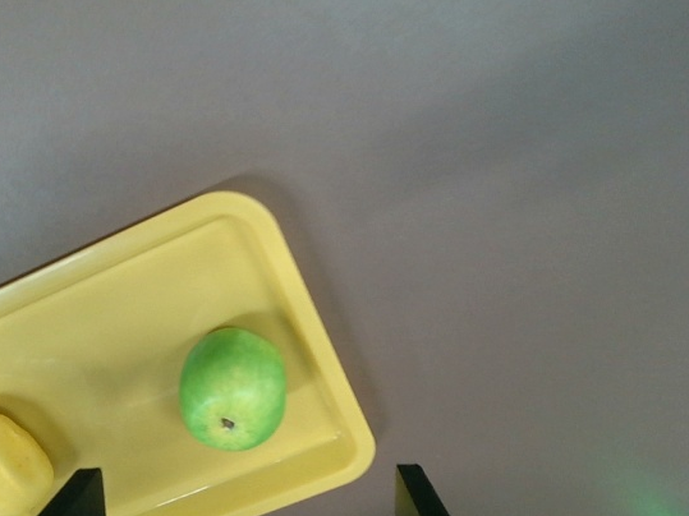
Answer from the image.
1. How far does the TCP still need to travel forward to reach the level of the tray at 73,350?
I'd say 21.2 cm.
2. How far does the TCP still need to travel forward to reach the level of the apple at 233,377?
I'd say 15.7 cm.
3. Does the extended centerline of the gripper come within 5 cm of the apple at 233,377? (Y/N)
Y.
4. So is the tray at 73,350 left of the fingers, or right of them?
It's left for the tray at 73,350.
